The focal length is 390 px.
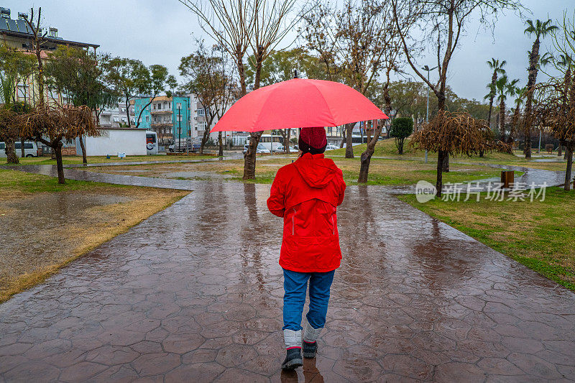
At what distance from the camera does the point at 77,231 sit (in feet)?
24.1

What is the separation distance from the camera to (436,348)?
10.4ft

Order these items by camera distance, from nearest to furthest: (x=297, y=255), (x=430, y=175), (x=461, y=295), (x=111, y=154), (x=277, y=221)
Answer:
(x=297, y=255) < (x=461, y=295) < (x=277, y=221) < (x=430, y=175) < (x=111, y=154)

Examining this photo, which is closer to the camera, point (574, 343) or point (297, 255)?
point (297, 255)

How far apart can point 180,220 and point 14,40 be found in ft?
227

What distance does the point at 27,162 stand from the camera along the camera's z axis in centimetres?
2825

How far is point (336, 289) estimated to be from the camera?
448 cm

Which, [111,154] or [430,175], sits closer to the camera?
[430,175]

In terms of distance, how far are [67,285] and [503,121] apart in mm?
43072

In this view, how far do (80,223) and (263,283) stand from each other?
5.25 m

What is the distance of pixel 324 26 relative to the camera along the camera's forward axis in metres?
18.8

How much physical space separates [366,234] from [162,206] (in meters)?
5.60

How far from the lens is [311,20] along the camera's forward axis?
19.0 metres

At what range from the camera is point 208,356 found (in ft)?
9.93

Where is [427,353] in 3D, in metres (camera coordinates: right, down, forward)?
(1.11, 1.29, 3.09)

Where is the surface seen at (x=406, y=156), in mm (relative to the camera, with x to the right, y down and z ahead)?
(11225, -3323, 36875)

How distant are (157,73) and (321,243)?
43.9 m

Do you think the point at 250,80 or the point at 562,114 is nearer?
the point at 562,114

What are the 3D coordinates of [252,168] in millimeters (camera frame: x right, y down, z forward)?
(-1504, -992, 16859)

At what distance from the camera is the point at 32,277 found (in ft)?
15.8

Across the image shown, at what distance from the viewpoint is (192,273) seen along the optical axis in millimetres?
4969

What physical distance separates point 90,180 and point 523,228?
15.7 m

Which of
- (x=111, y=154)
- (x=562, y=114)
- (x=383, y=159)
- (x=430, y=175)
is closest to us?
(x=562, y=114)
